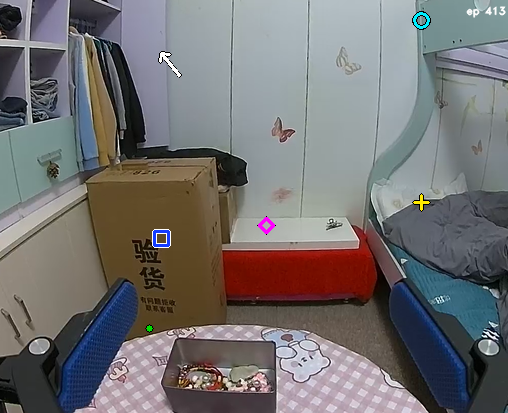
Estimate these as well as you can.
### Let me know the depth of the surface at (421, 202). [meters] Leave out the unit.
1.48

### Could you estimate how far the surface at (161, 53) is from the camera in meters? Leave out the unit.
1.44

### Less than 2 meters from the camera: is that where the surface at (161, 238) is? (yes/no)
Yes

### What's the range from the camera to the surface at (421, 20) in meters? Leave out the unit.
1.30

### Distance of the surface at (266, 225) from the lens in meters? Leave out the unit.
1.71

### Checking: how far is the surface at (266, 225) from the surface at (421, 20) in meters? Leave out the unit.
1.44

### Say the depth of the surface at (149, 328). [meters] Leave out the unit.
1.25

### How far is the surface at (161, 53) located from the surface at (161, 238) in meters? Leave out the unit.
0.98

